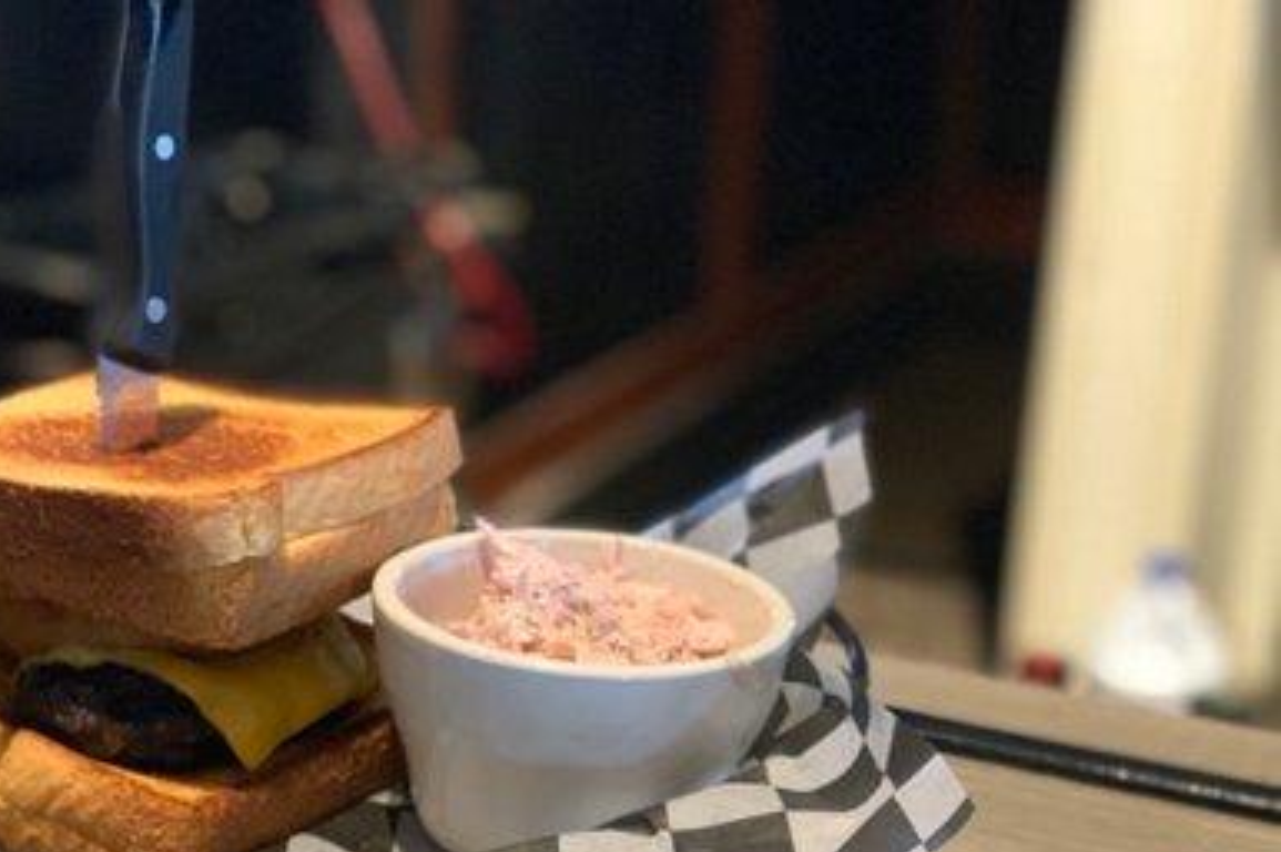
is the checkered deli paper liner further away than 0.6 m from cam
True or false?
True.
Between the bottom bun located at (94, 790) and the toasted bread slice located at (151, 487), what's the distance?
~0.065 m.
Is the surface at (234, 597) nearer than 0.4 m to the camera or not? True or false?
False.
In this photo, does the burger lie less than 0.5 m from the point the shot was taken from? True or false?
False.
